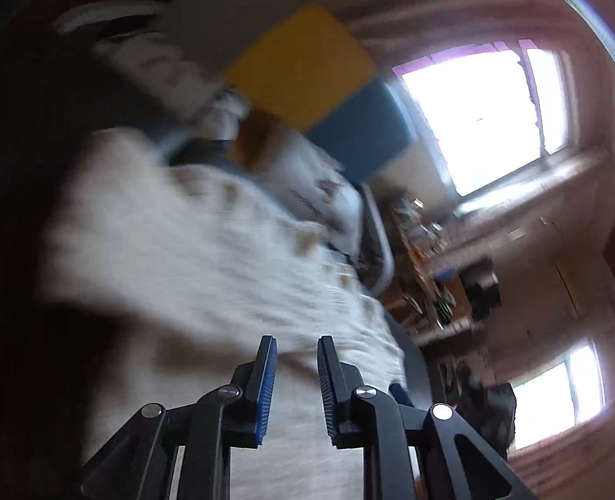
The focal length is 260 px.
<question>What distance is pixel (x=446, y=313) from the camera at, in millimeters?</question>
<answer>It's roughly 1694 millimeters from the lens.</answer>
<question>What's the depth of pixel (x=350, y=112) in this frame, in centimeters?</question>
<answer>86.1 centimeters from the camera.</answer>
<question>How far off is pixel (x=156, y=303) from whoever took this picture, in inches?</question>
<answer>I'd estimate 5.4 inches.</answer>
